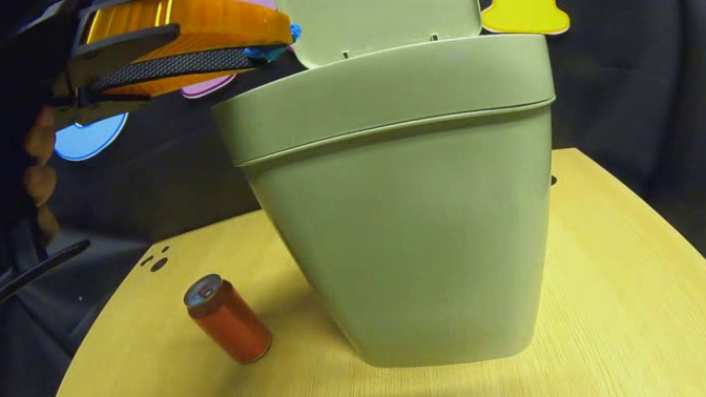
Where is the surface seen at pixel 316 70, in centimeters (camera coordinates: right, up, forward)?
(-1.9, 6.8, 14.6)

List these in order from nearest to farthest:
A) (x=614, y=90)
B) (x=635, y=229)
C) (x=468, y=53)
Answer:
(x=468, y=53) → (x=635, y=229) → (x=614, y=90)

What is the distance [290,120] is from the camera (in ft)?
0.524

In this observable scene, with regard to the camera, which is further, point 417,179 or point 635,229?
point 635,229

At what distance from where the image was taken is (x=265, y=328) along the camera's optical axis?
0.356 m

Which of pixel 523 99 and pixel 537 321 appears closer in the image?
pixel 523 99

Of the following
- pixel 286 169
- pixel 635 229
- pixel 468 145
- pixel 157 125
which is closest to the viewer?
pixel 468 145

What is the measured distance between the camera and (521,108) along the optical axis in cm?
13.3

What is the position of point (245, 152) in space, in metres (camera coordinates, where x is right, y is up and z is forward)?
(-0.059, 0.030, 0.176)

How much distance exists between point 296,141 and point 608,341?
0.297 metres

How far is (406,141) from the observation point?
15.6cm

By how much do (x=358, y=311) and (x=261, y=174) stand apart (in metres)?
0.130

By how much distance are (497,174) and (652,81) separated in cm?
59.8

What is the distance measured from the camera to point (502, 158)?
0.491ft

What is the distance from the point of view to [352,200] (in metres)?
0.180

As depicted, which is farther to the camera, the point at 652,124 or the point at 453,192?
the point at 652,124

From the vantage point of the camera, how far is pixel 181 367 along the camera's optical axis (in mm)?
367

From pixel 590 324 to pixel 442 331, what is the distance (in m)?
0.146

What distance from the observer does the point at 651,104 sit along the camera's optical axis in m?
0.436

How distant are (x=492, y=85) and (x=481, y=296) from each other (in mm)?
151

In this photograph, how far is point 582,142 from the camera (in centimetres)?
53.1

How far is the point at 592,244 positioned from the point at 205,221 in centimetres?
78.4

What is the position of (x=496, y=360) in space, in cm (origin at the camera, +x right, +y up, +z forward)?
(12.0, -15.4, 23.4)
